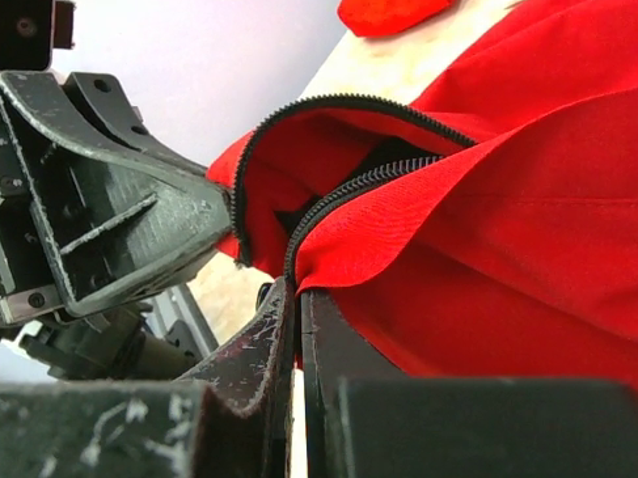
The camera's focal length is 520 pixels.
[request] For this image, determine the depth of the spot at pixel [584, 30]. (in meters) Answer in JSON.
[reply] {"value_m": 0.231}
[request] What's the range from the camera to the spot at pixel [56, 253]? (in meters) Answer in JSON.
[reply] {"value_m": 0.195}
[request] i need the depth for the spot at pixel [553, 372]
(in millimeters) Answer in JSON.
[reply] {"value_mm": 179}
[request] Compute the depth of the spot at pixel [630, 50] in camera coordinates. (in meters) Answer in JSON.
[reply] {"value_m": 0.225}
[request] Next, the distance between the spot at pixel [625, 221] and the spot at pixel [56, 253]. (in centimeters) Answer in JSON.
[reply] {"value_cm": 20.7}
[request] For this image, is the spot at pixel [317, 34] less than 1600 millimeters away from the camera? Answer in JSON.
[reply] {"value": true}
